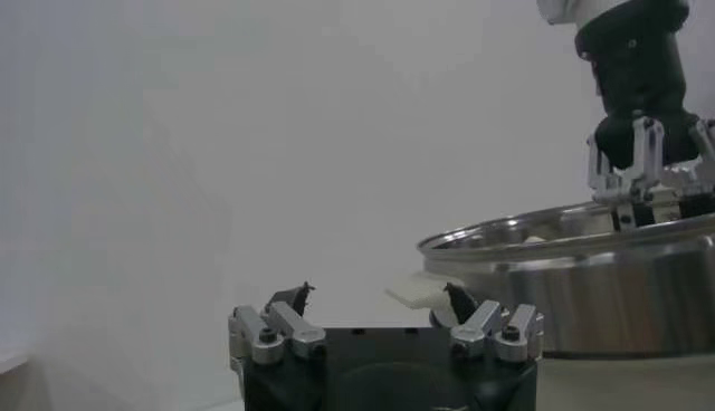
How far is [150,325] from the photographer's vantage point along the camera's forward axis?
0.597 metres

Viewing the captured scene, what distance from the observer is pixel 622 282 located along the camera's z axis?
0.654 feet

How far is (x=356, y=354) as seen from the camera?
0.143 meters

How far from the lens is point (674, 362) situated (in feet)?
0.634

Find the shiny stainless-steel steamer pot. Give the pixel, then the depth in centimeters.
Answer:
(582, 268), 20.8 centimeters

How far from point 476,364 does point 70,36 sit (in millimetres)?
732

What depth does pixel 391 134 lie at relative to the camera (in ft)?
2.205

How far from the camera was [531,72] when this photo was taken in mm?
724

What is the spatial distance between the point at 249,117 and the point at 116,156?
0.218 meters

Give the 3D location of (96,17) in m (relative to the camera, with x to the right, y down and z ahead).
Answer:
(-0.415, -0.299, 0.574)

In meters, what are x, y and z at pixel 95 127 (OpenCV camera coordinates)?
(-0.419, -0.125, 0.577)

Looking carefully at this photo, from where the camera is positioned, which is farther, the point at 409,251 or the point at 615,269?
the point at 409,251

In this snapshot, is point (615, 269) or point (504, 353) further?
point (615, 269)

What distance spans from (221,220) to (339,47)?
366mm

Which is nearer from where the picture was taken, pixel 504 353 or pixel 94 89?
pixel 504 353

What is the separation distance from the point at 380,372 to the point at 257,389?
0.043 m

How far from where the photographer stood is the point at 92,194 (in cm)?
57.8

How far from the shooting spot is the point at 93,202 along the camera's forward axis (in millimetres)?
578
